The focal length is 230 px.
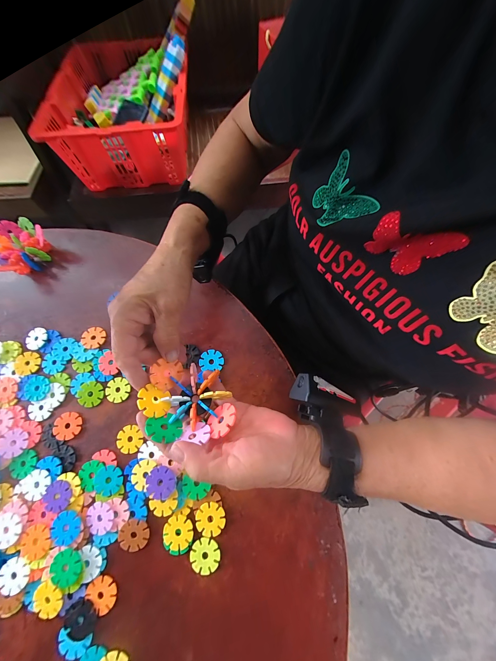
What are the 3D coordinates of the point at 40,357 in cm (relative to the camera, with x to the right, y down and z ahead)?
(-28.0, 3.6, 31.4)

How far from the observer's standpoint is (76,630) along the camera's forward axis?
0.232m

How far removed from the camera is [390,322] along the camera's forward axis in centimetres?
19.9

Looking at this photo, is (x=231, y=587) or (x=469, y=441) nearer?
(x=469, y=441)

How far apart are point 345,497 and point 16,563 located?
0.348 meters

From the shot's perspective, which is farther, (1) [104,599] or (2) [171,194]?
(2) [171,194]

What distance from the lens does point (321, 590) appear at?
0.236 meters

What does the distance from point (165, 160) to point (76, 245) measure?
42.3 centimetres

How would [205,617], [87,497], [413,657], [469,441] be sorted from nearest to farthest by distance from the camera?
[469,441] → [205,617] → [87,497] → [413,657]

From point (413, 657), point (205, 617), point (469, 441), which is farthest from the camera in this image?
point (413, 657)

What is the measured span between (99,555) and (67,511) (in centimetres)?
5.8

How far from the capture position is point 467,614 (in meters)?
0.625

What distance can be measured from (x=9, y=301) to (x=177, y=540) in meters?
0.392

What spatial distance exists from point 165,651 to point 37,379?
0.324 meters

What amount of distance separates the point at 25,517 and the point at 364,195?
46.4 centimetres

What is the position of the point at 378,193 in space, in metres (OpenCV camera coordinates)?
(0.098, -0.102, 0.174)

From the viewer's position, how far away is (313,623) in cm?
22.9

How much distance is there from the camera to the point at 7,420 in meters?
0.290

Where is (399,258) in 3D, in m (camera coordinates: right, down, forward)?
(0.117, -0.056, 0.179)

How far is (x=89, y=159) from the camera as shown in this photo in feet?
1.866

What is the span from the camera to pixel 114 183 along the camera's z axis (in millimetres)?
645

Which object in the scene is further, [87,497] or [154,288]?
[87,497]

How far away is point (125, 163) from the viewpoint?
584 millimetres
